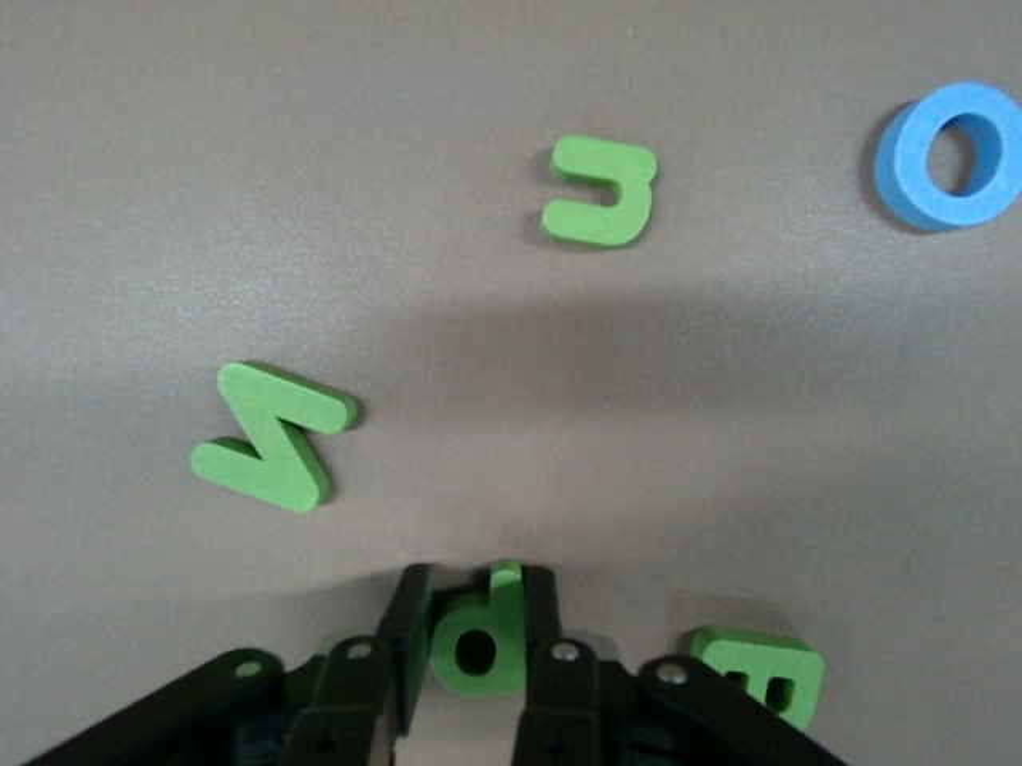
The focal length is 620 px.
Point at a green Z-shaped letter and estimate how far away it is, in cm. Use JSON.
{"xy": [272, 399], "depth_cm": 14.4}
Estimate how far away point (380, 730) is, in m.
0.10
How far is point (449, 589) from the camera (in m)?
0.16
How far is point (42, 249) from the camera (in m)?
0.15
